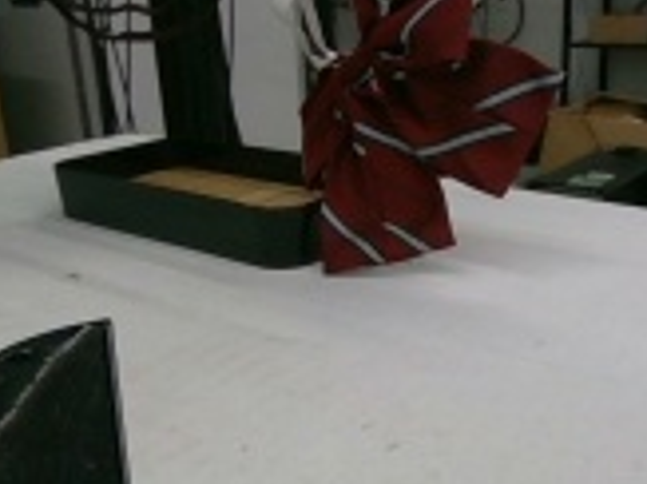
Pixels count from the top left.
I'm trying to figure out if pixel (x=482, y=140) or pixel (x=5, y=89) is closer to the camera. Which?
pixel (x=482, y=140)

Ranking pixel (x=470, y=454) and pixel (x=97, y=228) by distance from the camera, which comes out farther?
pixel (x=97, y=228)

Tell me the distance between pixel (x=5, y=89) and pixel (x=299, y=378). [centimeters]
233

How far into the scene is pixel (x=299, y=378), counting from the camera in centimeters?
31

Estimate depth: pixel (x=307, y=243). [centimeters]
42

